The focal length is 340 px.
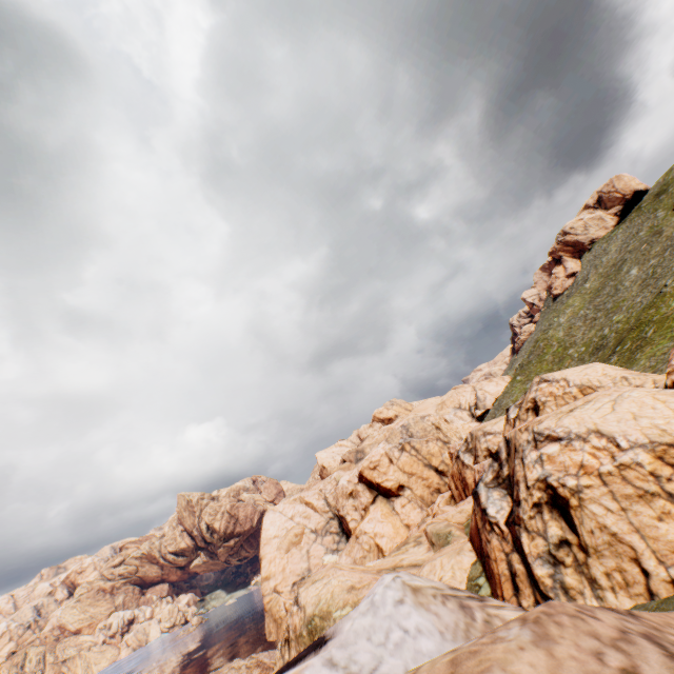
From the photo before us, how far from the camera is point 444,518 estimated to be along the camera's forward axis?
36812 millimetres

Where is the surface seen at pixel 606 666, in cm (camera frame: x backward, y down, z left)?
(-286, 279, -228)

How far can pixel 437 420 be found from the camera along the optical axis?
2815 inches

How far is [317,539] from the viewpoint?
225 ft

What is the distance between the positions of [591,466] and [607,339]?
50112 mm

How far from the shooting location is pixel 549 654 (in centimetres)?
300

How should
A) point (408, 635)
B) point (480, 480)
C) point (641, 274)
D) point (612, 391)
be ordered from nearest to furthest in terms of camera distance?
1. point (408, 635)
2. point (612, 391)
3. point (480, 480)
4. point (641, 274)

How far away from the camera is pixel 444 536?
102 feet

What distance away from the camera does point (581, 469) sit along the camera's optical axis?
13336 mm

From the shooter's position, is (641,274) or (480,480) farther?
(641,274)

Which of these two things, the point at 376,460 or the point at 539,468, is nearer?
the point at 539,468

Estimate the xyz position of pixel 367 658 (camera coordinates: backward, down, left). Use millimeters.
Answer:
(-5332, 5090, -475)

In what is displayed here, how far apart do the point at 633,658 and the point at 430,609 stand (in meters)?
4.12

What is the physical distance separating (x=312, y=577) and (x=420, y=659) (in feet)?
100

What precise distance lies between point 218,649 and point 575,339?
92369 millimetres

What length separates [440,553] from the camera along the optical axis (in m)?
23.4

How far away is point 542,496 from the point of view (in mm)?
14359

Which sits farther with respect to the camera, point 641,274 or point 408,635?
point 641,274

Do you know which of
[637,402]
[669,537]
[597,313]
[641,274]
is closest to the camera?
[669,537]

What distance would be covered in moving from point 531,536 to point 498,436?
101 ft

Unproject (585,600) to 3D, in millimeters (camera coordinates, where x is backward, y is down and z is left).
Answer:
(-12203, 9553, -8981)

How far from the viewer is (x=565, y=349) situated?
6575cm

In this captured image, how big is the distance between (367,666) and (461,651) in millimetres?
2731
